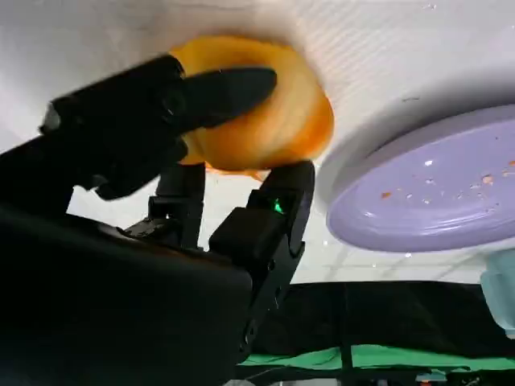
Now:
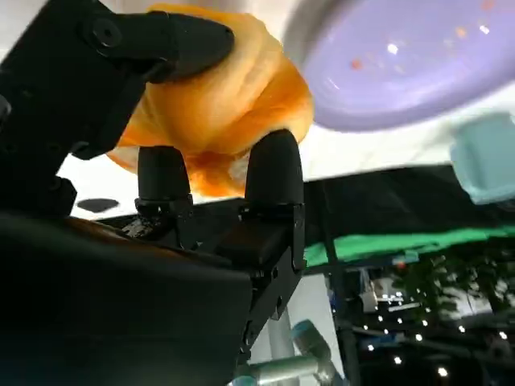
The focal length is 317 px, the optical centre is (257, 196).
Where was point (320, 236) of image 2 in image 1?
[337, 338]
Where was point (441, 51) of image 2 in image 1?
[468, 192]
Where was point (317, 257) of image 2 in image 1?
[331, 361]
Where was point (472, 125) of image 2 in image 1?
[503, 253]
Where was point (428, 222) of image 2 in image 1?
[457, 342]
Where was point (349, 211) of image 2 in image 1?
[370, 317]
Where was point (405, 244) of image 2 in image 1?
[431, 363]
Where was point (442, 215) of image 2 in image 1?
[474, 336]
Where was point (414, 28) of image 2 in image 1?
[442, 173]
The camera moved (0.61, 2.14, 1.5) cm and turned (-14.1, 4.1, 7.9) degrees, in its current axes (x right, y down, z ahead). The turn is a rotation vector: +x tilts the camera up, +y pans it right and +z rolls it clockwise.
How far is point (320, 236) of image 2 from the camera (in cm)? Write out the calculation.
In image 1: (337, 338)
Lens distortion: small
Corrected for the turn = (337, 338) rotated by (14.1, -4.1, -7.9) degrees = (321, 241)
Shift in y = 241 - 236 = 5 px, too small to triangulate
Depth by eye: about 80.0 cm
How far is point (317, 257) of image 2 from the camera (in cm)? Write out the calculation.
In image 1: (331, 361)
Lens distortion: small
Corrected for the turn = (331, 361) rotated by (14.1, -4.1, -7.9) degrees = (317, 261)
Shift in y = 261 - 257 = 4 px, too small to triangulate
Depth by eye: about 83.8 cm
